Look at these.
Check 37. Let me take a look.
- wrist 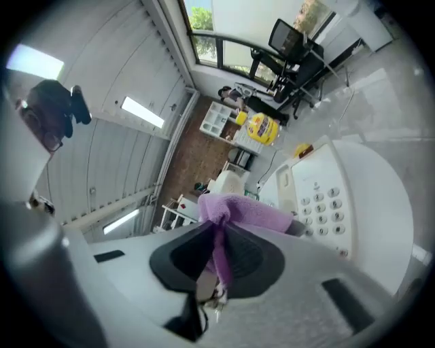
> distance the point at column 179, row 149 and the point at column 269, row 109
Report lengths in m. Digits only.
2.99
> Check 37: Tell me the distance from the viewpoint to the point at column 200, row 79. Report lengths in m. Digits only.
2.42
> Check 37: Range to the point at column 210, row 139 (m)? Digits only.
3.37
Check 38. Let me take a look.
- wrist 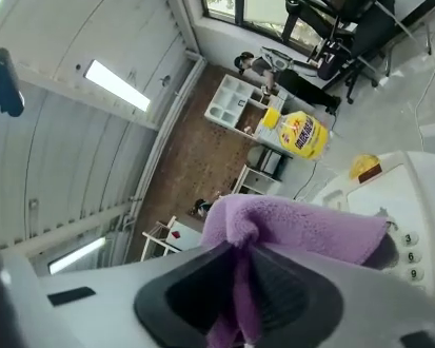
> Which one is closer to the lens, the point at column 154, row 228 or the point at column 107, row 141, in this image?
point at column 107, row 141
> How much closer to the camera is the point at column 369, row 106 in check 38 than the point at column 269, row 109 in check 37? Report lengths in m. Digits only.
0.73
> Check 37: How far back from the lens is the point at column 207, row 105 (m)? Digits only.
3.24
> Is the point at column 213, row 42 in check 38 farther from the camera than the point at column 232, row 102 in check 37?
No.
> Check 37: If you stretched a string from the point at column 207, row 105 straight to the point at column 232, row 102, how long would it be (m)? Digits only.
0.89
